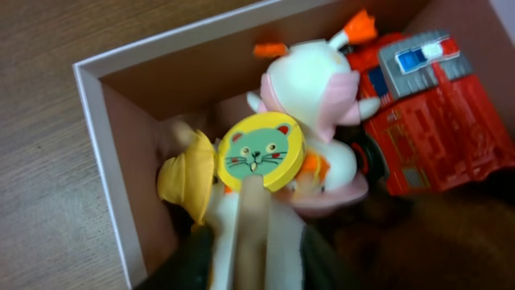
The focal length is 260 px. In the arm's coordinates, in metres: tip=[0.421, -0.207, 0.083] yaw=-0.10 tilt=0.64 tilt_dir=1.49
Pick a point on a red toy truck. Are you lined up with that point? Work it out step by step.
Red toy truck: at (435, 144)
Going straight down, the gripper lands at: (258, 217)
Offset right in the picture ~ 0.082 m
Offset up in the picture ~ 0.039 m
Picture right, in the arm's axes = (cos(yaw), sin(yaw)) = (cos(-0.10), sin(-0.10)) = (0.995, -0.100)
Picture up, in the arm's axes = (-sin(yaw), cos(yaw)) = (0.100, 0.995)
Move = offset right * picture right + offset up * picture up = 0.082 * (0.995, -0.100) + 0.039 * (0.100, 0.995) = (0.085, 0.031) m
New position = tip + move = (0.421, -0.207) + (0.085, 0.031) = (0.506, -0.176) m
Length of the move = sqrt(0.085**2 + 0.031**2) = 0.090 m
Lined up (within 0.02 m)? 0.090 >= 0.02, so no
